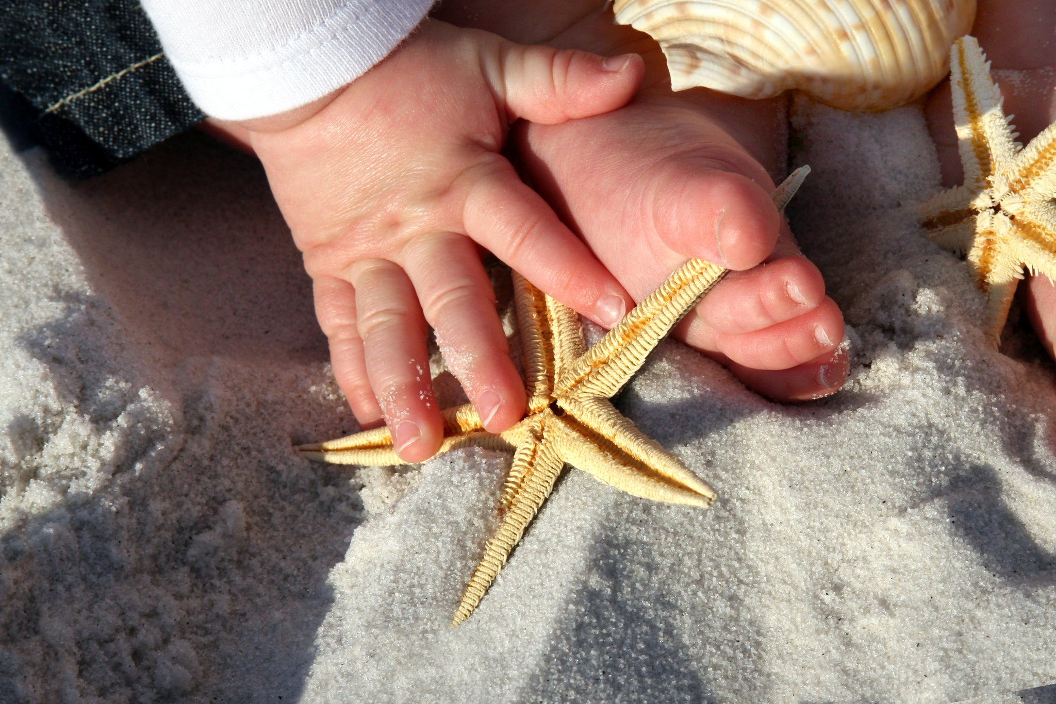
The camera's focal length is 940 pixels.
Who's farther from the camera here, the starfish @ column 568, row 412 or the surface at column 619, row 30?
the surface at column 619, row 30

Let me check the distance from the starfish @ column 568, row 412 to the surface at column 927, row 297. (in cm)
8.6 centimeters

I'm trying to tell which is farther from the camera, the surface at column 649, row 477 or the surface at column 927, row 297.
the surface at column 927, row 297

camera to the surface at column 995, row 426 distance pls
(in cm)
19.9 centimeters

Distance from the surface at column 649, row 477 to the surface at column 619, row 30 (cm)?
13.6 centimeters

